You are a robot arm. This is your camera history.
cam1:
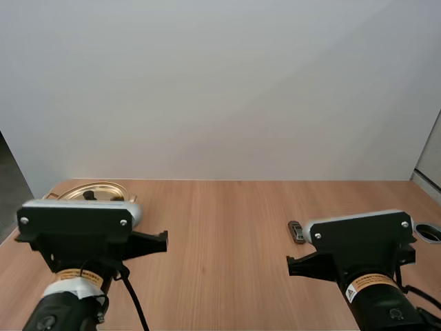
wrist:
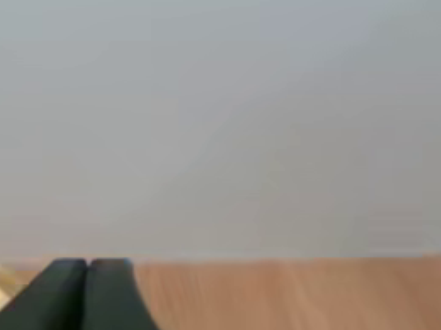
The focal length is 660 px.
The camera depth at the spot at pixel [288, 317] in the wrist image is 457 mm.
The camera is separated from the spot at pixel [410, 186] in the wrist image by 515 mm.
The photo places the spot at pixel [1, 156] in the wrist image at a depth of 487 mm.
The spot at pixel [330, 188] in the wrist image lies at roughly 513 mm from the camera.
